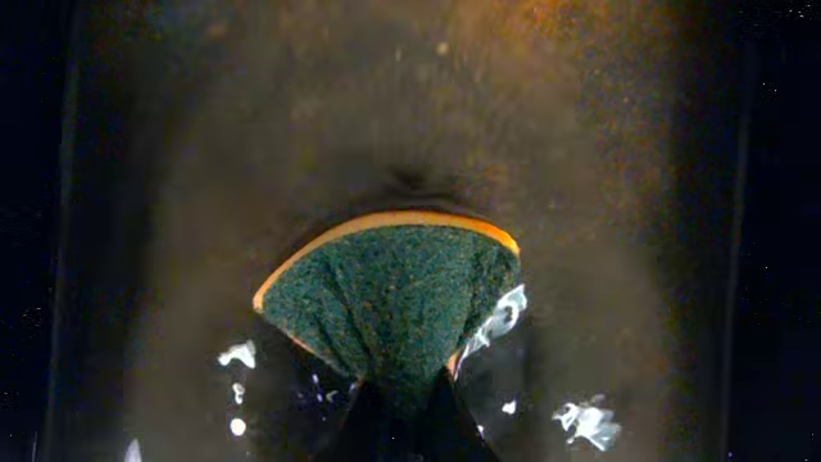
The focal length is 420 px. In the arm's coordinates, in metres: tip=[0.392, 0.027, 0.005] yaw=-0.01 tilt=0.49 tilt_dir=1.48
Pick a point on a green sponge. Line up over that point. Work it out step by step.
Green sponge: pixel (382, 300)
Spot straight below the gripper: (405, 367)
Offset right in the image ≈ -0.005 m
Offset up in the image ≈ 0.019 m
Image right, in the arm's axes = (cos(yaw), sin(yaw)) = (cos(-0.01), sin(-0.01)) = (1.000, -0.010)
Image up, in the arm's axes = (-sin(yaw), cos(yaw)) = (0.010, 1.000)
Move = offset right · image right + offset up · image up = -0.005 · (1.000, -0.010) + 0.019 · (0.010, 1.000) = (-0.005, 0.019) m
Target = tip + move = (0.392, 0.027) + (-0.005, 0.019) = (0.387, 0.046) m
Length of the move = √((-0.005)² + 0.019²) = 0.01965 m
Lined up already (within 0.02 m)? 0.01965 < 0.02, so yes
